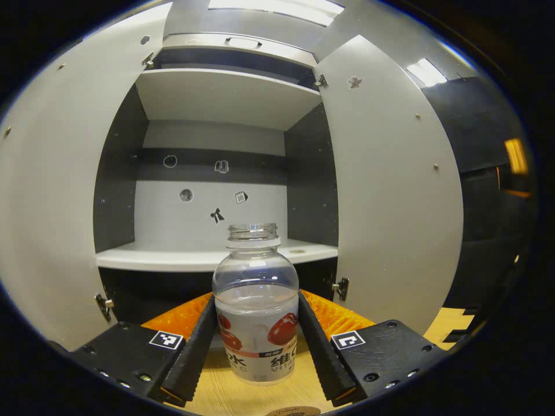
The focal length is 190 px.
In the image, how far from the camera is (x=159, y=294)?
0.455 m

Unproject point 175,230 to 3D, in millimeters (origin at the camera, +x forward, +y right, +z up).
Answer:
(500, -311, -80)

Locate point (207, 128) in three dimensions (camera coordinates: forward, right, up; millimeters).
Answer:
(546, -231, 311)

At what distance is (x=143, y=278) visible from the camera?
16.99 inches

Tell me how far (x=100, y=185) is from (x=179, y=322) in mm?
331

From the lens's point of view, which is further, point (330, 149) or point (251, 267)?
point (330, 149)

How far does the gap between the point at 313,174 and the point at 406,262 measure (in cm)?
35.8

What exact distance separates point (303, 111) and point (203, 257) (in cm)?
55.2

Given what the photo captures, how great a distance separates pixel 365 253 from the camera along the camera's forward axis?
0.330 metres

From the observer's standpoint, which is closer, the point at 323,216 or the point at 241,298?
the point at 241,298

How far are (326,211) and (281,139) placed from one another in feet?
1.260

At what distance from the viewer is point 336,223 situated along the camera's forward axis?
0.423 meters

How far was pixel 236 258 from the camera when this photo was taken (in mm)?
117

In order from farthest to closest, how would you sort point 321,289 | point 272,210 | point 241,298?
1. point 272,210
2. point 321,289
3. point 241,298

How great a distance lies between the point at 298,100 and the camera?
0.462 metres

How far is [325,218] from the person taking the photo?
0.466m

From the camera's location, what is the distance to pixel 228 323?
99 millimetres

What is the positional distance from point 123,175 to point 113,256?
241 millimetres

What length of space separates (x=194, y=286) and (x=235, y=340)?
1.682 feet

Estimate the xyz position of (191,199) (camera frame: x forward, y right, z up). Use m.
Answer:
(0.525, -0.265, 0.030)

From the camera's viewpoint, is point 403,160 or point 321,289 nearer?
point 403,160

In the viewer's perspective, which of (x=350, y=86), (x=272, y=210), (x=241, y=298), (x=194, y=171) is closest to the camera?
(x=241, y=298)

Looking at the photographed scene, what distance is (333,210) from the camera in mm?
434
